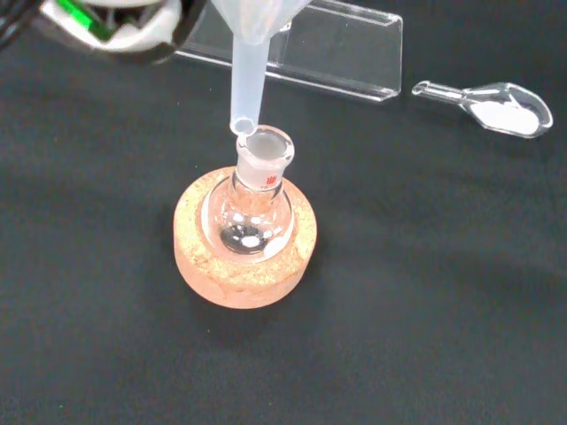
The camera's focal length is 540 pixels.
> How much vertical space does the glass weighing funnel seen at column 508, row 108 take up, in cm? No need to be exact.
2 centimetres.
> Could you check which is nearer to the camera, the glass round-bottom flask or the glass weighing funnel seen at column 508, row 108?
The glass round-bottom flask.
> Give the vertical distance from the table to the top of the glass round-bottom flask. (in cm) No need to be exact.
9 centimetres.
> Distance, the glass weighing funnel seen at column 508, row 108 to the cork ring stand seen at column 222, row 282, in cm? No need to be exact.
27 centimetres.
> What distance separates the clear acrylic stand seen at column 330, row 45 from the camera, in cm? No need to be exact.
43 centimetres.
